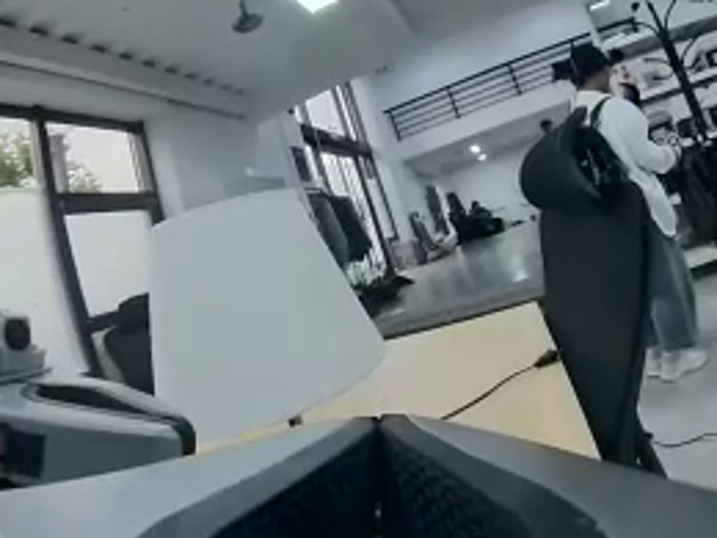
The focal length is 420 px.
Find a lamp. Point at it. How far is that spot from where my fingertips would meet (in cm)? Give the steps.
Where the fingertips would meet: pixel (354, 412), depth ≈ 10.7 cm
Lamp: pixel (266, 335), depth ≈ 29.0 cm
Forward = object depth - fingertip depth = 29.0 - 10.7 = 18.3 cm
Right of the fingertips ≈ -7.6 cm
Down from the fingertips ≈ 3.4 cm
Total distance = sqrt(forward^2 + right^2 + down^2) = sqrt(18.3^2 + (-7.6)^2 + 3.4^2) = 20.1 cm
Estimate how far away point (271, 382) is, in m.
0.28
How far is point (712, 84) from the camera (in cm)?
255.0
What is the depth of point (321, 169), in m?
4.86
